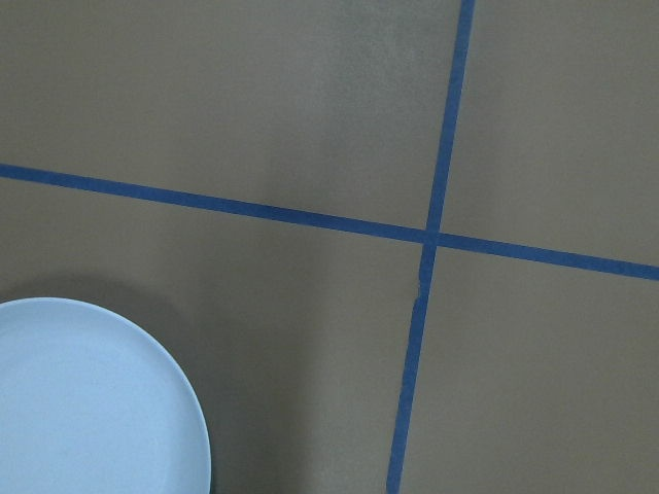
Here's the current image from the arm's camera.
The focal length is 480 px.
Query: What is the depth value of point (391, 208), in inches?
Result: It's 13.5 inches away.
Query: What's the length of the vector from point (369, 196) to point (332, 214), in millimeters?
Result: 30 millimeters
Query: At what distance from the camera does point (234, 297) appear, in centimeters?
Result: Looks like 34.4 centimeters.
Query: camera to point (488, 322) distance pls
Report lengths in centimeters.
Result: 33.8 centimeters, roughly.
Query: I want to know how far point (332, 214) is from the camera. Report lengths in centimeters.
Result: That's 34.5 centimeters.
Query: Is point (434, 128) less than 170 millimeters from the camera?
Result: Nope
